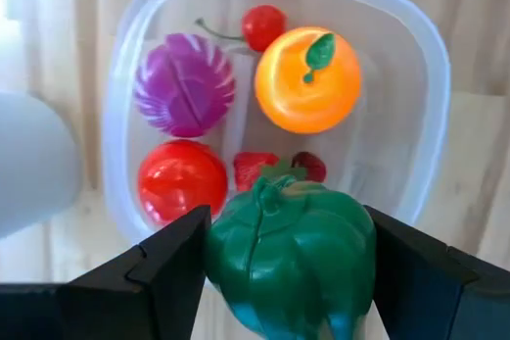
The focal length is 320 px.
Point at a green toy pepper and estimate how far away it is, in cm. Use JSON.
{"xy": [289, 251], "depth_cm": 7.5}
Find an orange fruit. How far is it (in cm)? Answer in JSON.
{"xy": [308, 77], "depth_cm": 14.6}
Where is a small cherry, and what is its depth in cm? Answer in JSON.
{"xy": [264, 25], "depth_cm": 16.7}
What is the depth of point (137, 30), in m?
0.195
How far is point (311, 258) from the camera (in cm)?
7.6
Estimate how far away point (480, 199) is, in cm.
18.6
